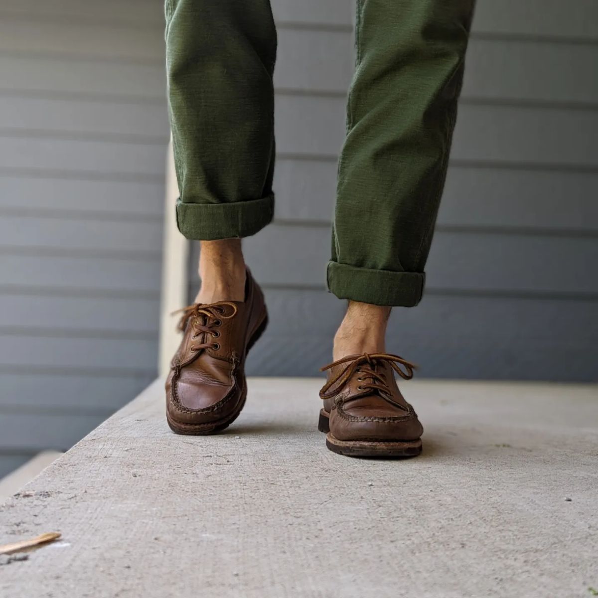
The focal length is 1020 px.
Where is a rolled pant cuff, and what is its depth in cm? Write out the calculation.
Location: (224, 218)
Edge pixels: (176, 223), (273, 213)
Span in the image = √((273 − 176)² + (223 − 213)²) = 98 px
Physical span ≈ 12.3 cm
Depth = focal length × physical span / span in the image = 1020 × 12.3 / 98 = 128.0 cm
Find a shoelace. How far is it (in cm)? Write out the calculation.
Location: (368, 374)
Edge pixels: (325, 383), (415, 367)
Span in the image = √((415 − 325)² + (383 − 367)²) = 91 px
Physical span ≈ 11.3 cm
Depth = focal length × physical span / span in the image = 1020 × 11.3 / 91 = 126.7 cm
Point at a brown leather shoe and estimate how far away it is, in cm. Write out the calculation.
Location: (213, 362)
Edge pixels: (185, 433), (248, 271)
Span in the image = √((248 − 185)² + (433 − 271)²) = 174 px
Physical span ≈ 22.0 cm
Depth = focal length × physical span / span in the image = 1020 × 22.0 / 174 = 129.0 cm
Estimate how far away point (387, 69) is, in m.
1.223
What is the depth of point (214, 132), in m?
1.266
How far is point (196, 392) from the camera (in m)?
1.266
